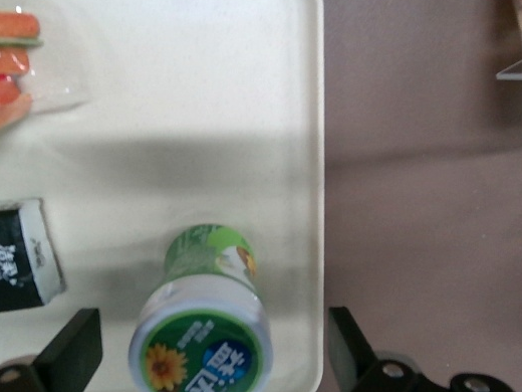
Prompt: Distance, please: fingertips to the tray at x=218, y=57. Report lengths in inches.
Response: Around 4.8 inches to the tray at x=218, y=57.

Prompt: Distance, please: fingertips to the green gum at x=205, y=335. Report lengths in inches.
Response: Around 0.6 inches to the green gum at x=205, y=335.

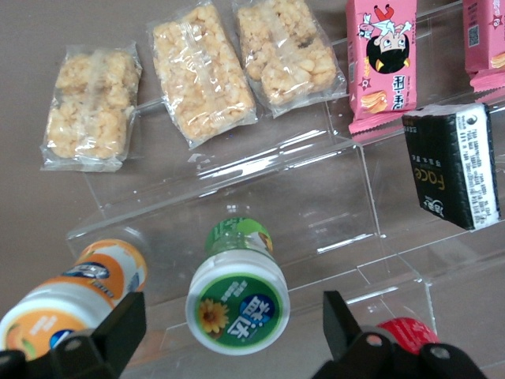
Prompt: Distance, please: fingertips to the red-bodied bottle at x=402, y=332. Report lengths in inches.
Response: Around 3.9 inches to the red-bodied bottle at x=402, y=332.

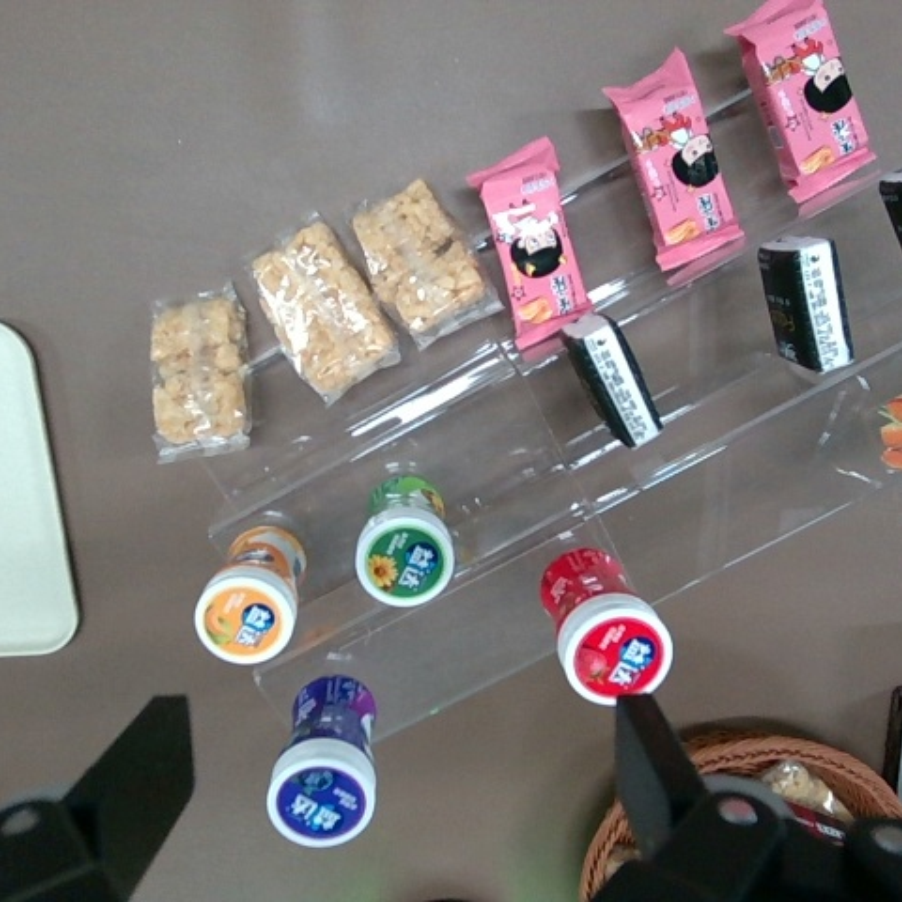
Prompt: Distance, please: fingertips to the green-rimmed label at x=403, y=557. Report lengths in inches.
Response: Around 9.9 inches to the green-rimmed label at x=403, y=557.

